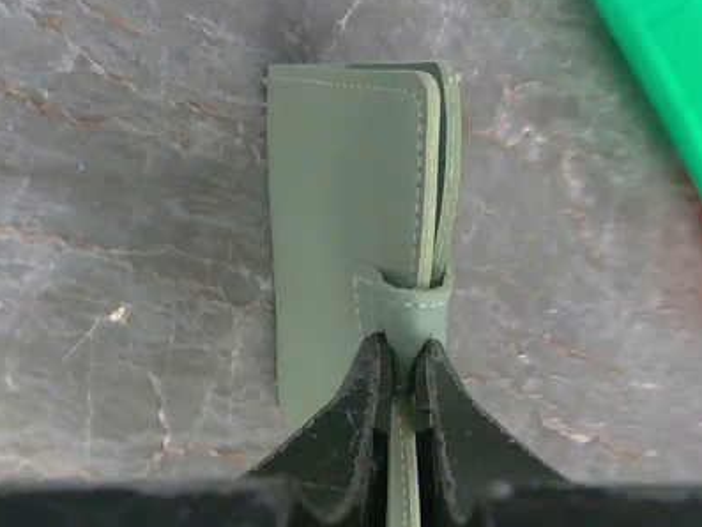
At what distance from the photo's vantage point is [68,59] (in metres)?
0.168

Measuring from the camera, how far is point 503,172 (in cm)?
23.7

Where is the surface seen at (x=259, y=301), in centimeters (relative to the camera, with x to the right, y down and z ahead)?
(-2.6, 1.1, 20.5)

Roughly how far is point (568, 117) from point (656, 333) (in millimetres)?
116

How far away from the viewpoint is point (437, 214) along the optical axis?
131mm

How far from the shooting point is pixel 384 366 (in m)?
0.127

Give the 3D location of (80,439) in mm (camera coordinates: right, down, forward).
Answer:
(-72, 47, 190)

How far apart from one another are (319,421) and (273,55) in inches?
4.77

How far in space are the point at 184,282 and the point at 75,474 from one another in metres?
0.059

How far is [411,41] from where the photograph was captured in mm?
209

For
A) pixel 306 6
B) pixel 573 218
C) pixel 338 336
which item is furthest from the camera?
pixel 573 218

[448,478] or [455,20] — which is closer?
[448,478]

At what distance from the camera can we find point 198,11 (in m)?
0.179

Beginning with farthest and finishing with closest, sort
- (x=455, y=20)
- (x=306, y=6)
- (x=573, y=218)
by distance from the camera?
(x=573, y=218) → (x=455, y=20) → (x=306, y=6)

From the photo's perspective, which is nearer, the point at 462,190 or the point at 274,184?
the point at 274,184

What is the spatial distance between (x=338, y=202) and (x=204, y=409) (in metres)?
0.083

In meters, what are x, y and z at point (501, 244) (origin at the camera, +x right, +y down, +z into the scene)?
(0.054, -0.007, 0.244)

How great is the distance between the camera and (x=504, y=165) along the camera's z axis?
0.236 meters

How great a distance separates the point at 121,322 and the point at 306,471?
0.394ft

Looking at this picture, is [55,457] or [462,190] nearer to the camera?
[55,457]

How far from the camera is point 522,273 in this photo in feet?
0.827

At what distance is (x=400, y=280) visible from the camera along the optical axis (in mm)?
140

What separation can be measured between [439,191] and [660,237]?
194mm
